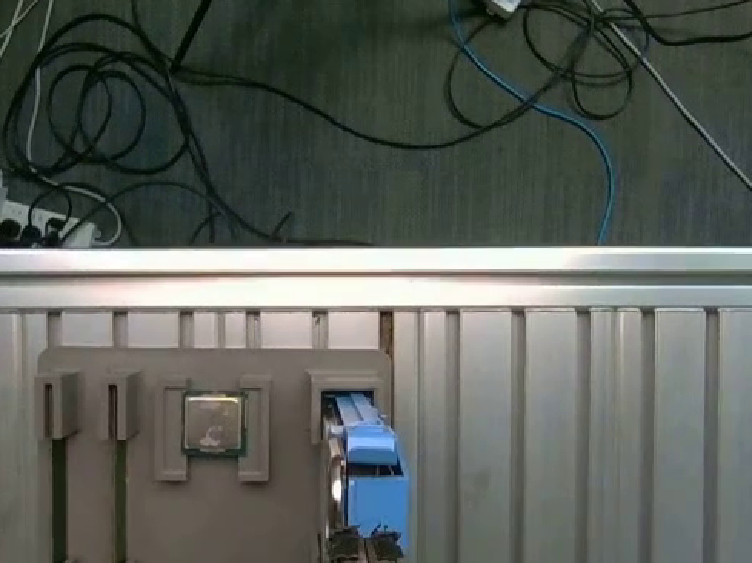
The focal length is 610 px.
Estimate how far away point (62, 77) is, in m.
1.191
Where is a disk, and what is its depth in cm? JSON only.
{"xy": [363, 457], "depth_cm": 20.2}
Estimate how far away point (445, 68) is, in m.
1.188
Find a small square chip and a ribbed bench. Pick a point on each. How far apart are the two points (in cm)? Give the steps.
Small square chip: at (212, 423), depth ≈ 34.4 cm
Ribbed bench: at (594, 457), depth ≈ 36.6 cm
Difference in the image plane ≈ 22.8 cm
Depth difference = 36.6 - 34.4 = 2.2 cm
Straight-line distance = √(difference in the image plane² + depth difference²) = √(22.8² + 2.2²) = 22.9 cm
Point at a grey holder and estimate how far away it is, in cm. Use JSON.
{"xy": [149, 533], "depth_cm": 35.8}
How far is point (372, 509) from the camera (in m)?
0.204
